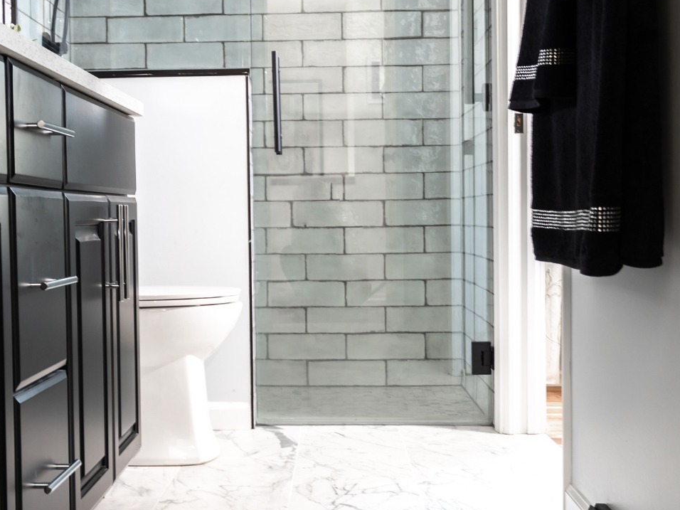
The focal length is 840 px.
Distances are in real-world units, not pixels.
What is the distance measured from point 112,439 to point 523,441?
1.42m

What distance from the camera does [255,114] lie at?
2817 mm

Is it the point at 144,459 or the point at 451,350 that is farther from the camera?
the point at 451,350

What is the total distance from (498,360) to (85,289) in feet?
5.21

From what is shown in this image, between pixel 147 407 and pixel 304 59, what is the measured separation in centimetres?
125

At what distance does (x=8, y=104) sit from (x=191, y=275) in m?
1.64

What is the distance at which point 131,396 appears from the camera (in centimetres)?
192

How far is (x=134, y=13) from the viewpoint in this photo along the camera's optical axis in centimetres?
279

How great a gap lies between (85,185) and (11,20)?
3.35 feet

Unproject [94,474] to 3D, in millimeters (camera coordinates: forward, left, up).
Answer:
(1608, 482, -433)

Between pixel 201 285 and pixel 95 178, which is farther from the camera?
pixel 201 285

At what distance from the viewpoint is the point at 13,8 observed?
2.33 meters

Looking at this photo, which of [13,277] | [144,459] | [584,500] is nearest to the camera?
[13,277]

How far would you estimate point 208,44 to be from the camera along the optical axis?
2.80 m

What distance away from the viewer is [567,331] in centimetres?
197

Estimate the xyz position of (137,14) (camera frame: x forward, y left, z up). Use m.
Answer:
(2.79, 0.69, 0.82)

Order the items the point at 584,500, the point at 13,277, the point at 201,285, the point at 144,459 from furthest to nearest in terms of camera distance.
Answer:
the point at 201,285 > the point at 144,459 > the point at 584,500 > the point at 13,277

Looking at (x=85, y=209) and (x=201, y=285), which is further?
(x=201, y=285)

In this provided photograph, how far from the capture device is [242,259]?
9.22ft

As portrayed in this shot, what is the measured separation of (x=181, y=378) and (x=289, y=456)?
0.41m

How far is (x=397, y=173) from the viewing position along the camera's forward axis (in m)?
2.82

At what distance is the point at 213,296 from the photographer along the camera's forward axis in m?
2.38

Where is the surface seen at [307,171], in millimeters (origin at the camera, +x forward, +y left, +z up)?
(2820, 111, 282)
